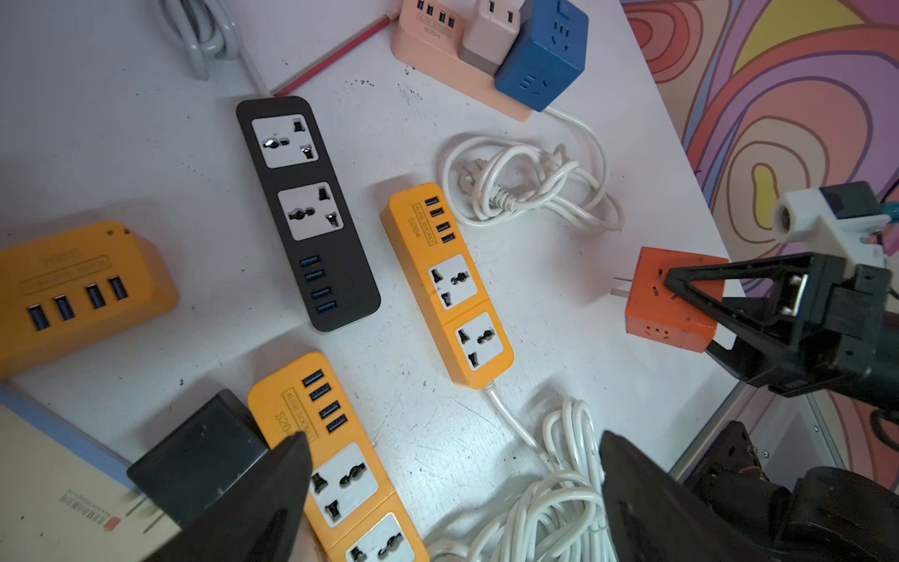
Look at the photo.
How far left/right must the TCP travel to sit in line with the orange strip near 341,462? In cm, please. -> left: 7.0 cm
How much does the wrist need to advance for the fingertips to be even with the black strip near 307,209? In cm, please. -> approx. 15.4 cm
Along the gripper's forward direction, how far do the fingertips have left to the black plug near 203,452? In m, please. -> approx. 0.054 m
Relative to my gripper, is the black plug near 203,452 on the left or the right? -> left
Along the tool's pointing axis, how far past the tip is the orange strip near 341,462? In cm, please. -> approx. 6.5 cm
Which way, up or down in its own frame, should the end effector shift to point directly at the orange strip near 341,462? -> down
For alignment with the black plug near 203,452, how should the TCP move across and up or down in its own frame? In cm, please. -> left: 14.0 cm; down: 7.5 cm
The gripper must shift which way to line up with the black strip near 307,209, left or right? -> left
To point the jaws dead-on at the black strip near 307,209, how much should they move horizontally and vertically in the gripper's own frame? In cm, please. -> left: 10.1 cm; up: 2.8 cm
